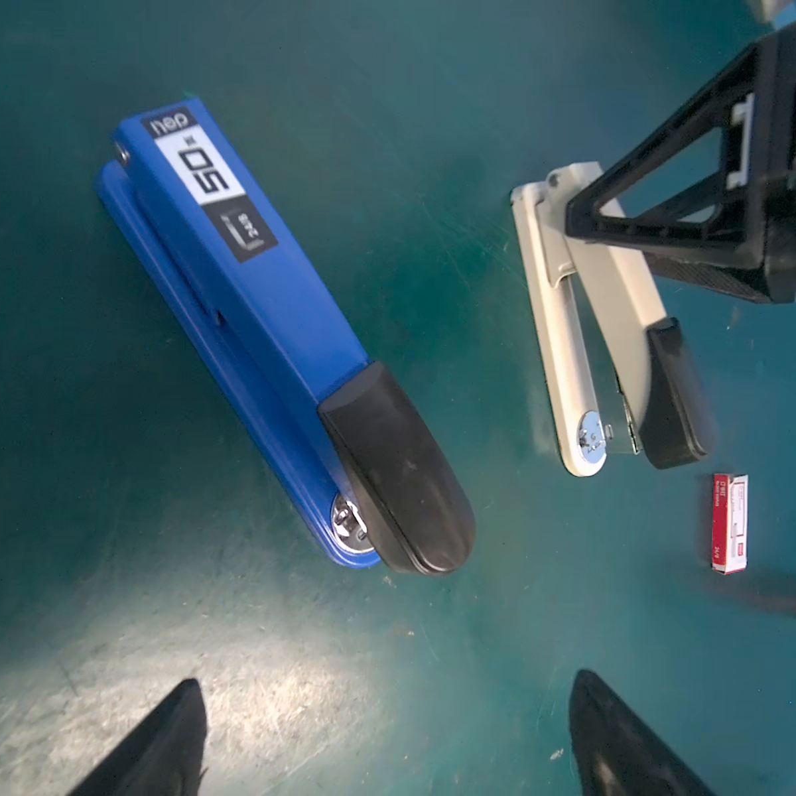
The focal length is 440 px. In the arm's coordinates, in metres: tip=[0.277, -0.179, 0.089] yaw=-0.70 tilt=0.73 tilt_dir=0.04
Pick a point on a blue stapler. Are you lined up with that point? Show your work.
Blue stapler: at (266, 330)
Spot straight below the gripper: (254, 592)
Gap right in the picture: about -0.011 m (measured parallel to the ground, though from here the point appears right of the landing spot)
Gap up in the picture: about 0.077 m
Picture right, in the arm's axes = (cos(yaw), sin(yaw)) = (cos(-0.70), sin(-0.70)) = (0.765, -0.644)
Picture up, in the arm's axes = (-sin(yaw), cos(yaw)) = (0.644, 0.765)
Move = gap right * picture right + gap up * picture up = -0.011 * (0.765, -0.644) + 0.077 * (0.644, 0.765) = (0.041, 0.066) m
New position = tip + move = (0.277, -0.179) + (0.041, 0.066) = (0.318, -0.113) m
Distance to move = sqrt(0.041^2 + 0.066^2) = 0.078 m
Lined up (within 0.02 m)? 0.078 >= 0.02, so no
